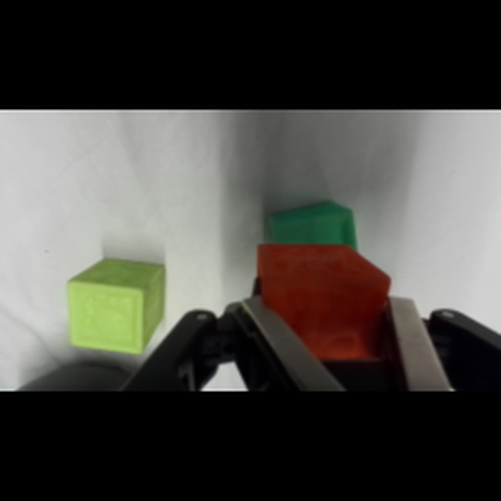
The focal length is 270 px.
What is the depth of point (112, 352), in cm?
26.6
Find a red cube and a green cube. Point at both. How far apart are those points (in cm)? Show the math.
Red cube: at (332, 298), depth ≈ 11.2 cm
Green cube: at (115, 305), depth ≈ 19.9 cm
Difference in the image plane ≈ 13.5 cm
Depth difference = 19.9 - 11.2 = 8.7 cm
Straight-line distance = √(difference in the image plane² + depth difference²) = √(13.5² + 8.7²) = 16.1 cm
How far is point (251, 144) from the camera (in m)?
0.212
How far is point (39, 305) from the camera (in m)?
0.254
